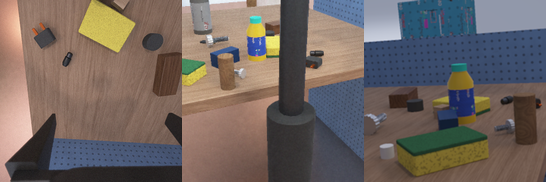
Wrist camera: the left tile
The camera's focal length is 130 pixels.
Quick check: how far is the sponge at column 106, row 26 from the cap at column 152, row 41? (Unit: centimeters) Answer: Approx. 12.2 cm.
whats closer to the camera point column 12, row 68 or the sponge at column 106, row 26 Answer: The sponge at column 106, row 26.
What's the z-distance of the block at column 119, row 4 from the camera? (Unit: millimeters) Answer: Approx. 270 mm.
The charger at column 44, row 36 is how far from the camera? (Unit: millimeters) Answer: Approx. 286 mm.
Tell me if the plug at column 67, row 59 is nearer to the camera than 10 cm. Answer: No.
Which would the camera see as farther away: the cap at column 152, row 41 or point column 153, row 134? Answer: Point column 153, row 134.
